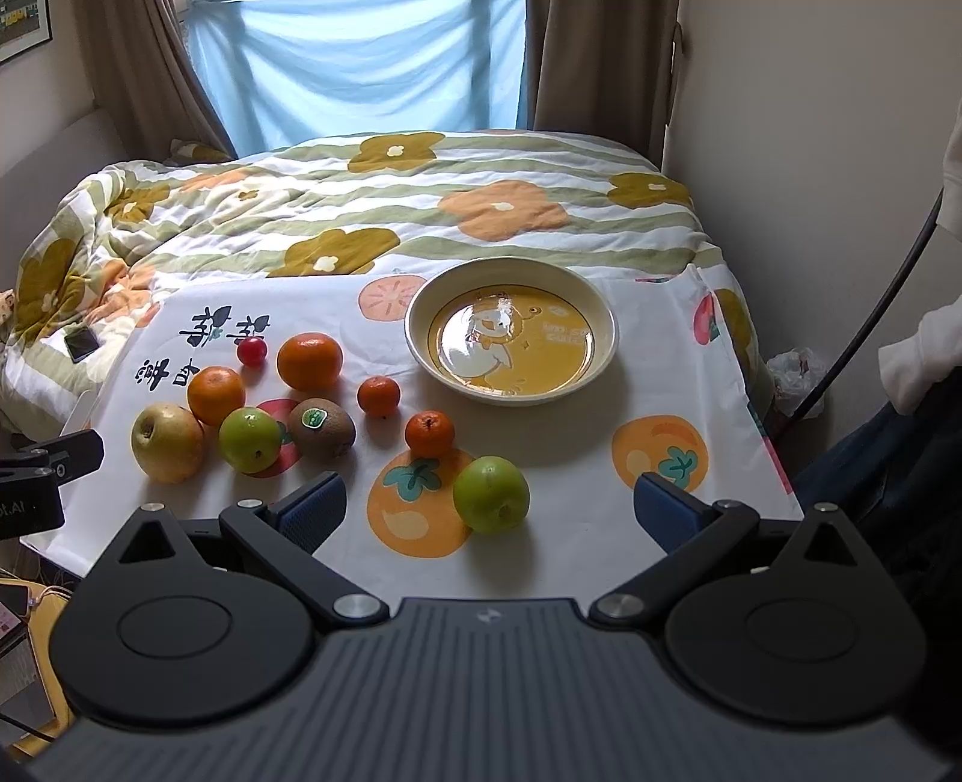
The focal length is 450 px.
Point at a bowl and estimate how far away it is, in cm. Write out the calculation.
Position in the image: (516, 332)
Edges: (405, 331), (617, 331)
Size in the image = 617 − 405 = 212 px
Real size ≈ 19.5 cm
Distance = focal length × real size ÷ size in the image = 450 × 19.5 ÷ 212 = 41.4 cm
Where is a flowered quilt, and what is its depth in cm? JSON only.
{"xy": [355, 204], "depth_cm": 99.9}
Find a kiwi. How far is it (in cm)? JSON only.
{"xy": [322, 430], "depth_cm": 32.7}
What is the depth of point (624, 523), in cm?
31.4
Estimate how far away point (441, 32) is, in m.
1.257
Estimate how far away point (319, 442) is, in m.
0.326
